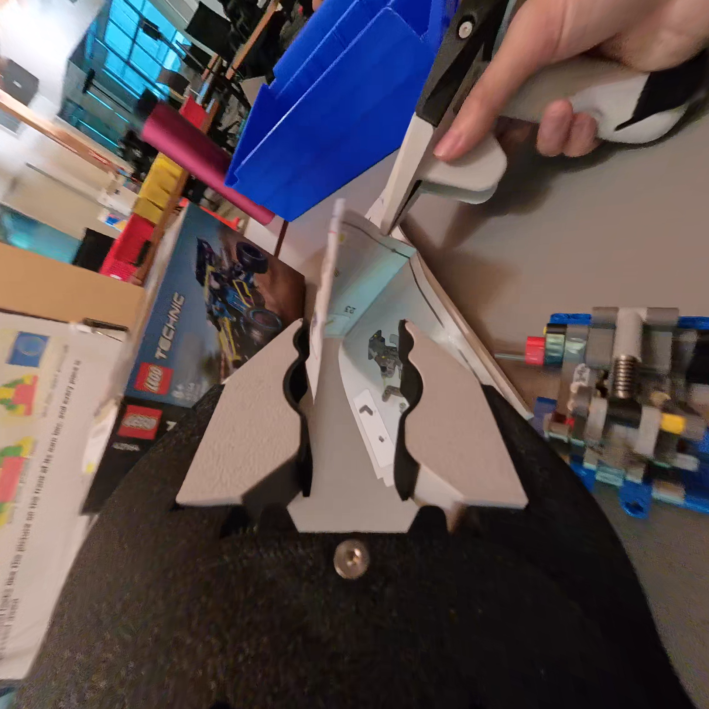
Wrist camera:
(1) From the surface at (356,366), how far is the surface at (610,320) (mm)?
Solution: 163 millimetres
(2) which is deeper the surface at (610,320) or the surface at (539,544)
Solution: the surface at (610,320)
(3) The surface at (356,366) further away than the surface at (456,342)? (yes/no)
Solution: yes
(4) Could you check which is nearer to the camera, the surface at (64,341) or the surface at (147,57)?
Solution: the surface at (64,341)
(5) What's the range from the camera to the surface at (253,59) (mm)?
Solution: 2528 millimetres
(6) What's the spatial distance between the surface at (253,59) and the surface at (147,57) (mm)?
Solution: 4175 millimetres
